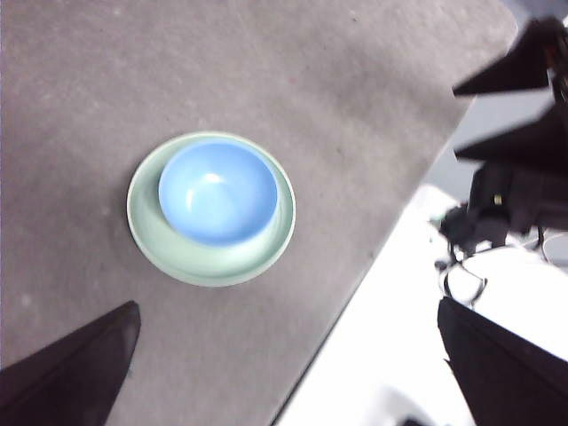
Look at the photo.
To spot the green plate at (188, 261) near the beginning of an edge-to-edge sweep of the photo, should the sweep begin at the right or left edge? left
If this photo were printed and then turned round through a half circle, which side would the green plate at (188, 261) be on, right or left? right
